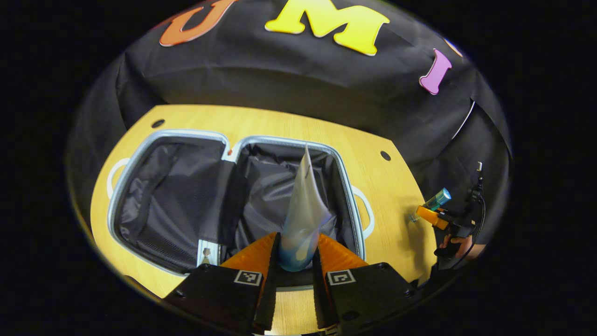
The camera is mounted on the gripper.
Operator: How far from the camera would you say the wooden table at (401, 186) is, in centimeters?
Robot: 42.9
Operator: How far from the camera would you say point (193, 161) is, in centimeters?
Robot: 22.9
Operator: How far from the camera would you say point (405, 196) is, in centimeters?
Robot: 40.4
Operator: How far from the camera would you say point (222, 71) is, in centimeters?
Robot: 30.1
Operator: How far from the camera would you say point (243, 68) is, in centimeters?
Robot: 31.1
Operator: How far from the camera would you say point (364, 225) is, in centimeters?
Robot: 29.1
